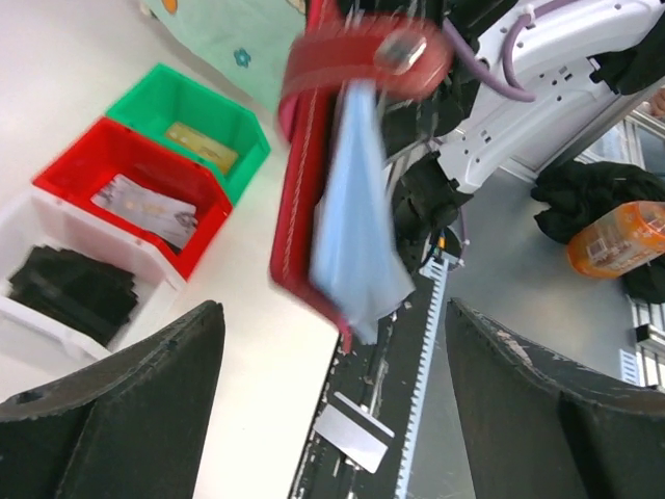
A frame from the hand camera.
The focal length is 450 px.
- the red plastic bin seen at (113, 151) real-world length: 18.2 cm
- the red plastic bin seen at (113, 151) → the translucent white plastic bin seen at (40, 220) length: 12.1 cm
- the red plastic bin seen at (113, 151) camera depth: 54.8 cm
